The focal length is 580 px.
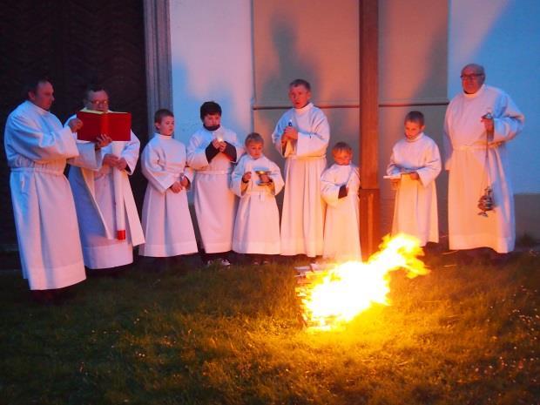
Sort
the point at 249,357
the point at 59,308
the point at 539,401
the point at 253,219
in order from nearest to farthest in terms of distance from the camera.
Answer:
the point at 539,401, the point at 249,357, the point at 59,308, the point at 253,219

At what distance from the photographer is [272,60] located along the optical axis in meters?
7.88

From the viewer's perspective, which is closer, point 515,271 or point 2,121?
point 515,271

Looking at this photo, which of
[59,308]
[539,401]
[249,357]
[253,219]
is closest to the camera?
[539,401]

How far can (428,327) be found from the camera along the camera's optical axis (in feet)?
14.2

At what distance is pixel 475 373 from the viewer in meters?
3.60

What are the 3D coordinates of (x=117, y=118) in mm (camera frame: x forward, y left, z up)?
(5551, 1475, 807)

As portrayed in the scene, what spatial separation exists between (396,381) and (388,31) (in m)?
5.55

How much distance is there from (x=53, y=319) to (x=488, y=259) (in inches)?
185

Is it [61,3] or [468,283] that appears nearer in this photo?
[468,283]

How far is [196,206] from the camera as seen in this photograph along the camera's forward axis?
6910mm

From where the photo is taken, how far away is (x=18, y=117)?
529 centimetres

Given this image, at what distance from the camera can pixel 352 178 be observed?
6594mm

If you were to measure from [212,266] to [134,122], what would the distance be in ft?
9.05

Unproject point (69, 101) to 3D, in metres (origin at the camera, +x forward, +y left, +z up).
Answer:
(7.93, 2.77, 1.39)

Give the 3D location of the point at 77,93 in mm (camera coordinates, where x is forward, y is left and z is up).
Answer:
(7949, 2666, 1504)

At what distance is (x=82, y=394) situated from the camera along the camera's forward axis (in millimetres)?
3588

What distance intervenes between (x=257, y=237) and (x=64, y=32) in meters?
3.96

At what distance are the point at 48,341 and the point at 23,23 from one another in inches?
199

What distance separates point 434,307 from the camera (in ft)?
15.6

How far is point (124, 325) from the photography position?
473cm

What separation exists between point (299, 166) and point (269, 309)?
2454 millimetres

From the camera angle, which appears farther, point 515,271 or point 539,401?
point 515,271
